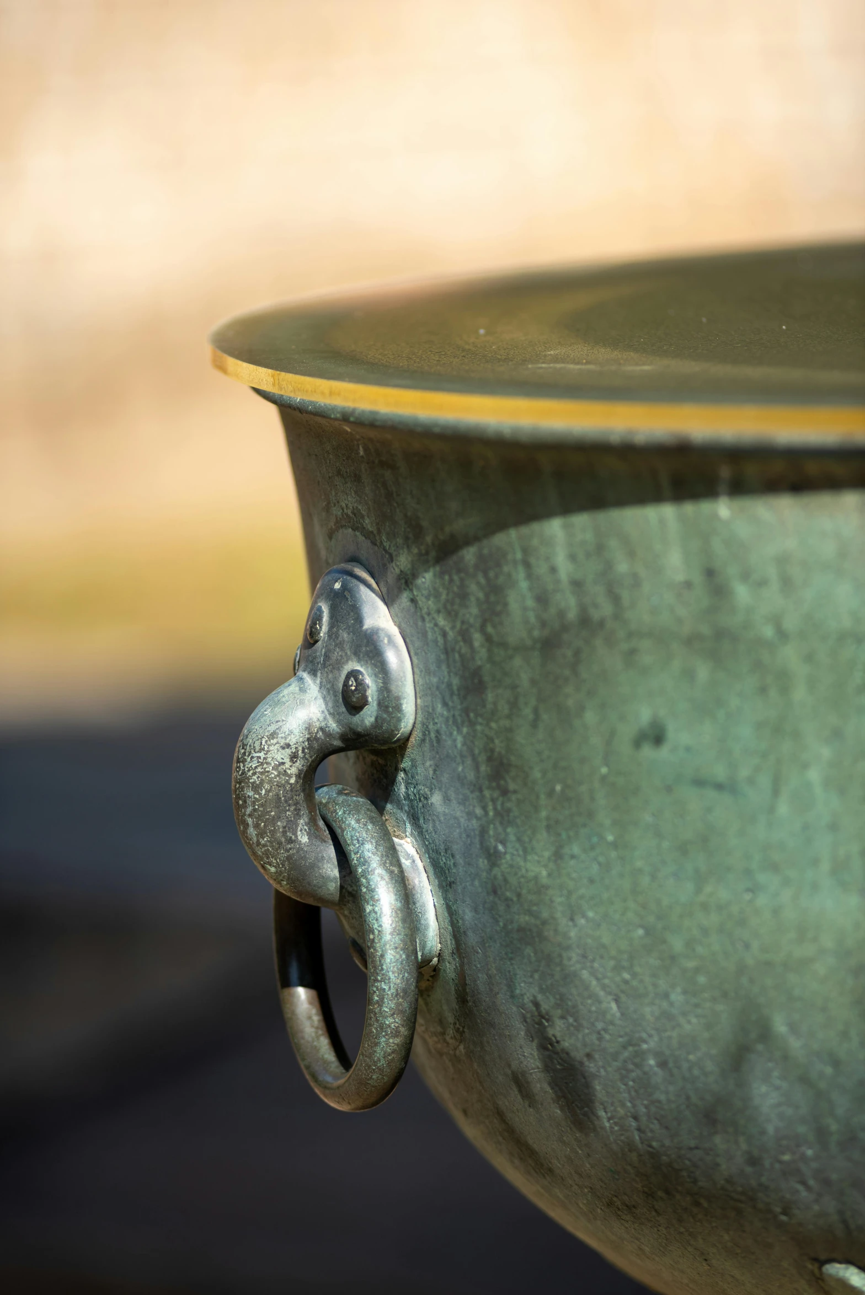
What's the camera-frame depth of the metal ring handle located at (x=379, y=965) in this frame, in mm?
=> 777 mm
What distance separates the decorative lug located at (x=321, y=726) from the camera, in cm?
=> 79.4 cm
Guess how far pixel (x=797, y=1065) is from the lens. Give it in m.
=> 0.720 m
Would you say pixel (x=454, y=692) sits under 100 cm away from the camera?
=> Yes
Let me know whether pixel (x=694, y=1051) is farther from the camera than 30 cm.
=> Yes
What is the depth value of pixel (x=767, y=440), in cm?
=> 66.3 cm
